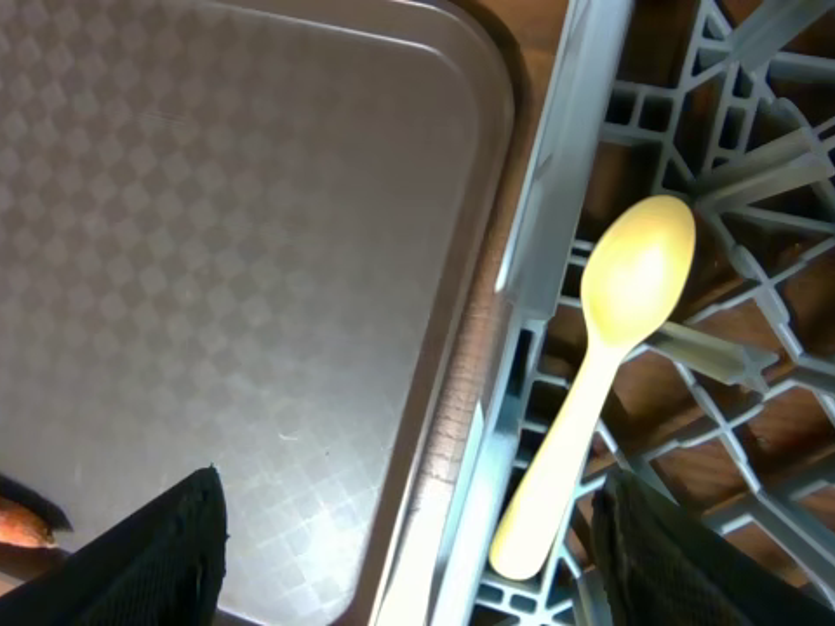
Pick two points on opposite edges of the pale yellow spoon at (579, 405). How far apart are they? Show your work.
Physical span: about 15.5 cm
Edge pixels: (506, 577), (669, 196)
Apparent span = sqrt((669 - 506)^2 + (577 - 196)^2) = 414 px
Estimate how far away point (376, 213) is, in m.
0.241
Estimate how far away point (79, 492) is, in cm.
27.6
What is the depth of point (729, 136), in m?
0.205
